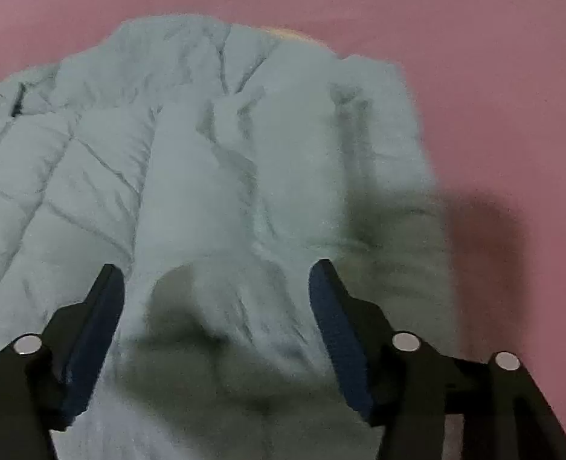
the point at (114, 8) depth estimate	11.9 inches
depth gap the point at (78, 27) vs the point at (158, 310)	6.0 inches
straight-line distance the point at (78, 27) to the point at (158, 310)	12.4 inches
